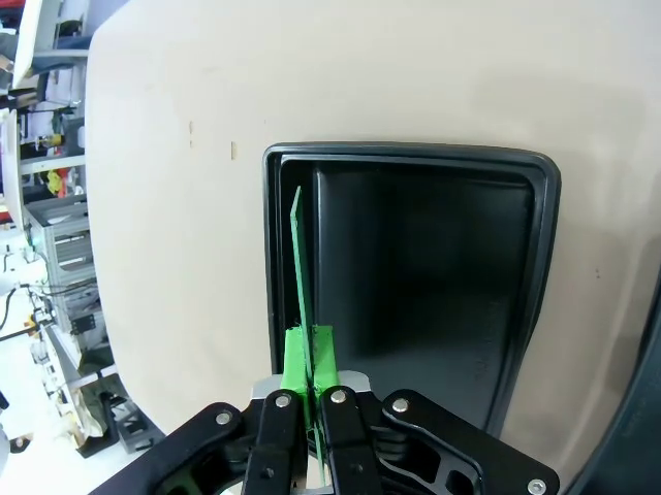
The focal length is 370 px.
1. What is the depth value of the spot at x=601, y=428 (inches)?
Depth: 5.3 inches.
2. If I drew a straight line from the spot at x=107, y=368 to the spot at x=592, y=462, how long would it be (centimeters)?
They're about 238.0 centimeters apart.
